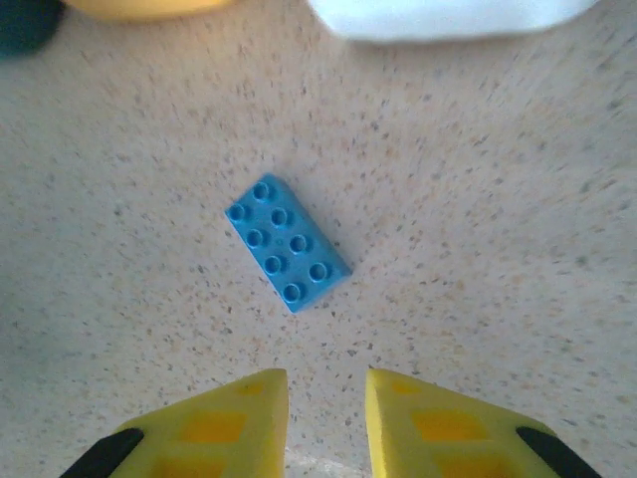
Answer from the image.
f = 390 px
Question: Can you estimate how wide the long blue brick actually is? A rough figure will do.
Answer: Roughly 3 cm.

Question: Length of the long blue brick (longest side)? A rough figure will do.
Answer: Roughly 6 cm.

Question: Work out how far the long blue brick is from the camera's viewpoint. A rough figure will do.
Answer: Roughly 18 cm.

